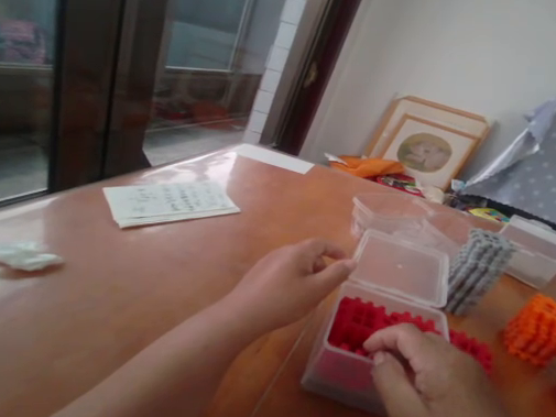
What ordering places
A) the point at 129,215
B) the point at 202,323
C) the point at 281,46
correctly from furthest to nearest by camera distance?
1. the point at 281,46
2. the point at 129,215
3. the point at 202,323

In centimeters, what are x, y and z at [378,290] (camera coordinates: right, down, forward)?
(11.5, 12.0, 40.9)

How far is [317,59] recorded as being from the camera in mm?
1363

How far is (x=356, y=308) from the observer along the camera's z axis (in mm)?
387

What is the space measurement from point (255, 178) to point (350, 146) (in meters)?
1.183

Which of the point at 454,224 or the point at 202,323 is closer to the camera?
the point at 202,323

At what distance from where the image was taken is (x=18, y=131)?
3.041ft

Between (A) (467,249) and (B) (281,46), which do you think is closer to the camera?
(A) (467,249)

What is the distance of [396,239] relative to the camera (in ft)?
1.578

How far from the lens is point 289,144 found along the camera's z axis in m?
1.692

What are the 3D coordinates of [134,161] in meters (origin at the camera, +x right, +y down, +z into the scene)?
(-0.351, -0.165, 0.971)

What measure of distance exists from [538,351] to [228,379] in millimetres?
369

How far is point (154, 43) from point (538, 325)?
0.946m

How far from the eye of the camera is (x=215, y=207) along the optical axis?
0.659 metres

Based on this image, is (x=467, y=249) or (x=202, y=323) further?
(x=467, y=249)

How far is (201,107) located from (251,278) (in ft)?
5.877

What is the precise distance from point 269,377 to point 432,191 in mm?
1314

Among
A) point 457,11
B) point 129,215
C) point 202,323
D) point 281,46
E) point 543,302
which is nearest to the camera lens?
point 202,323

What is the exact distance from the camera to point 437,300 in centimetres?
40.8

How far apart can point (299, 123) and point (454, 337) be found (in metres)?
1.350

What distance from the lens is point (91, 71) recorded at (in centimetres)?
72.1

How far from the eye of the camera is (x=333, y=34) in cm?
127.8

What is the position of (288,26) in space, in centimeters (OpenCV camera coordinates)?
(3.3, -102.8, 136.5)
